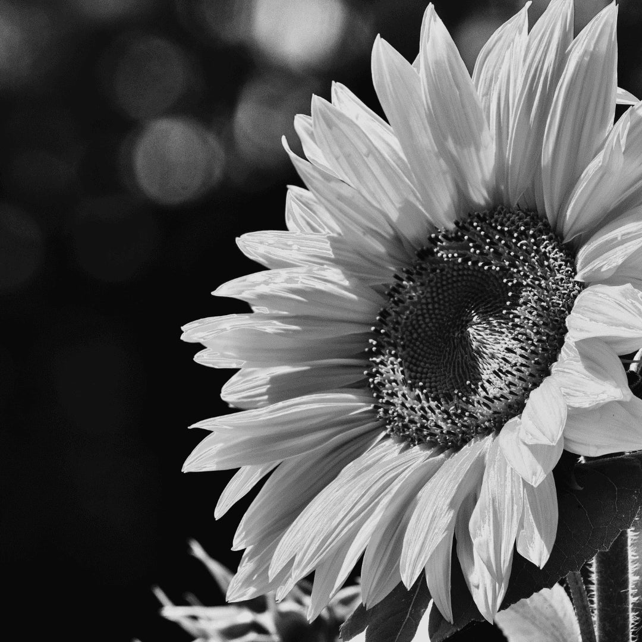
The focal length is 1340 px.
Input: I'm curious how long the dark disc florets is.
Output: 8.5 cm.
